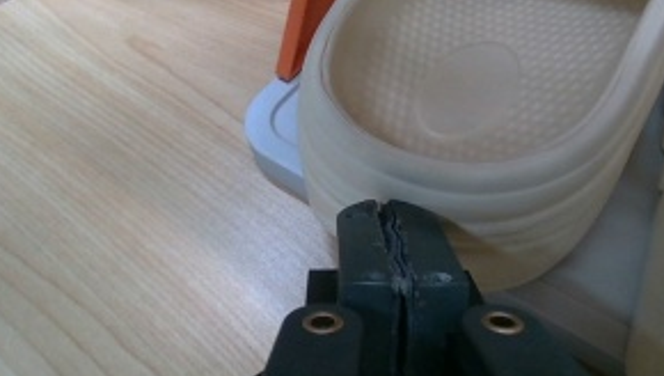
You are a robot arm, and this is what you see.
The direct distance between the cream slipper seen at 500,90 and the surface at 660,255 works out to 2.5 inches.
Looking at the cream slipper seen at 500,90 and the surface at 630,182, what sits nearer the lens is the cream slipper seen at 500,90.
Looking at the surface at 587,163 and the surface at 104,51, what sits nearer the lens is the surface at 587,163.
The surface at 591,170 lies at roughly 3.6 inches from the camera.
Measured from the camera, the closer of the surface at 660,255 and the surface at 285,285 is the surface at 660,255.
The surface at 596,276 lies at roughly 5.3 inches from the camera.
